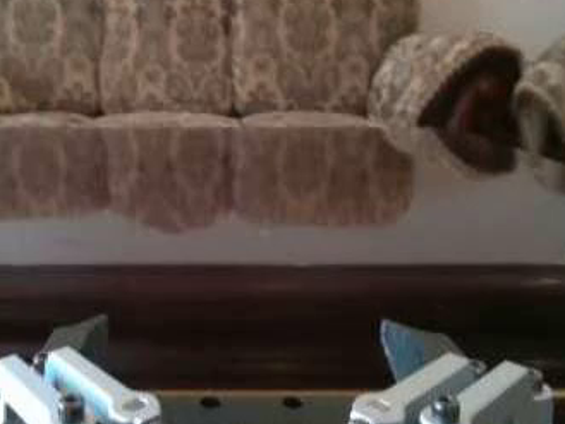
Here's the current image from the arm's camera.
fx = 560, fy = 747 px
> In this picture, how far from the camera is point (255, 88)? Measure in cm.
Approximately 222.5 cm
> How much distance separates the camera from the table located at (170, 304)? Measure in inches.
Approximately 20.0 in
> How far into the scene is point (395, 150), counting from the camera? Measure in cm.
Approximately 107.1 cm
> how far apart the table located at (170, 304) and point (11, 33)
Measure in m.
Approximately 1.981 m
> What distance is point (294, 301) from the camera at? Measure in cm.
Approximately 52.6 cm
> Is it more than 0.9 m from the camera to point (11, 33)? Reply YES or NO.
YES
